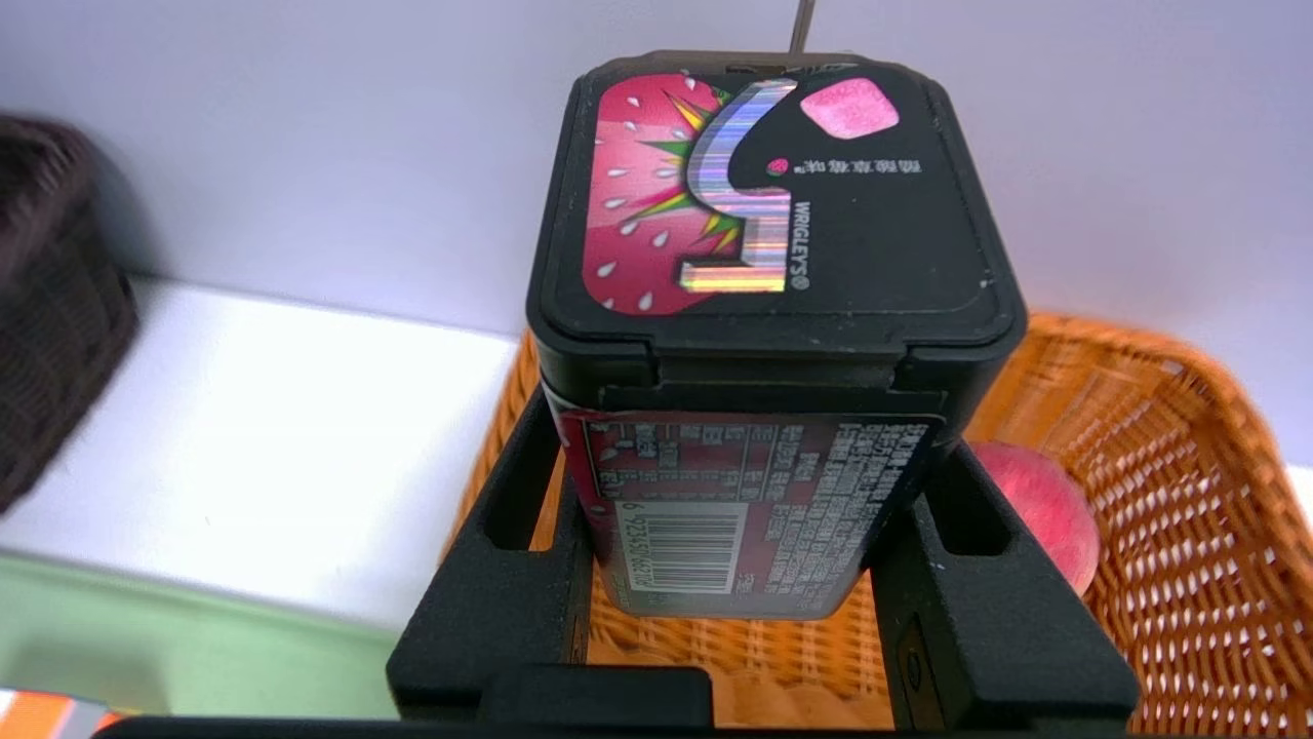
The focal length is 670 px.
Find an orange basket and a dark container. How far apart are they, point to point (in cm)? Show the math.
Orange basket: at (1110, 396), depth ≈ 29.6 cm
Dark container: at (777, 311), depth ≈ 6.3 cm
Difference in the image plane ≈ 19.0 cm
Depth difference = 29.6 − 6.3 = 23.3 cm
Distance = √(difference in the image plane² + depth difference²) = √(19.0² + 23.3²) = 30.1 cm
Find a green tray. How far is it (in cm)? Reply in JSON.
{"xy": [152, 648], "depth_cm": 27.7}
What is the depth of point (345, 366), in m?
0.369
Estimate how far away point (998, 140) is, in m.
0.234
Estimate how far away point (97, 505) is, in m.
0.312
